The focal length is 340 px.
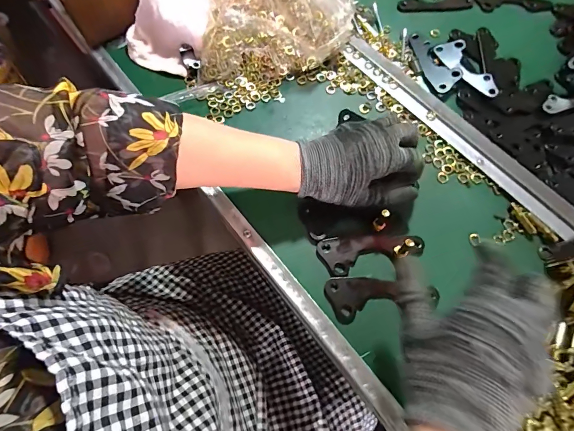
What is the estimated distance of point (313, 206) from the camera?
385 millimetres

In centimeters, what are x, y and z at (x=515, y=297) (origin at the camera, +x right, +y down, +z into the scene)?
(15.7, 5.6, 23.6)

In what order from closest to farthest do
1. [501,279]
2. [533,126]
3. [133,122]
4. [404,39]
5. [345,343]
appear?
[501,279]
[133,122]
[345,343]
[533,126]
[404,39]

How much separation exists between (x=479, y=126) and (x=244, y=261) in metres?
0.377

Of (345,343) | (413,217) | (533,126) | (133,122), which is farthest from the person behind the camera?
(533,126)

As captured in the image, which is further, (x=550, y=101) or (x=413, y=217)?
(x=550, y=101)

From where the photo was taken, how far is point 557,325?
32.9 centimetres

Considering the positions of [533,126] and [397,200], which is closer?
[397,200]

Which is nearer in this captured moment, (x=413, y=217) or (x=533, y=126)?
(x=413, y=217)

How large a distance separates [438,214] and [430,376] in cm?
20.5

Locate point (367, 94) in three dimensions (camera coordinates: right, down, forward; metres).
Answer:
(0.105, -0.158, 0.453)

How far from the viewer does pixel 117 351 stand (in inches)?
9.07

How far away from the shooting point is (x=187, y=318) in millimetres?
402

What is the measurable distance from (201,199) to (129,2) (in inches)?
32.47

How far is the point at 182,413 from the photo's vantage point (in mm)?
272

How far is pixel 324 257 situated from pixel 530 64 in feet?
1.304

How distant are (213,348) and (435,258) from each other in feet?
0.862

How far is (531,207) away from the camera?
0.381m

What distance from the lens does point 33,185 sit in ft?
0.623

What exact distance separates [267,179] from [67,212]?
0.167m

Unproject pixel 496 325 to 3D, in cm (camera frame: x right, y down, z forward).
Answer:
(13.8, 7.2, 22.7)

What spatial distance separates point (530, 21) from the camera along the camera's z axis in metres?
0.499

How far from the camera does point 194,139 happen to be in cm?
30.6
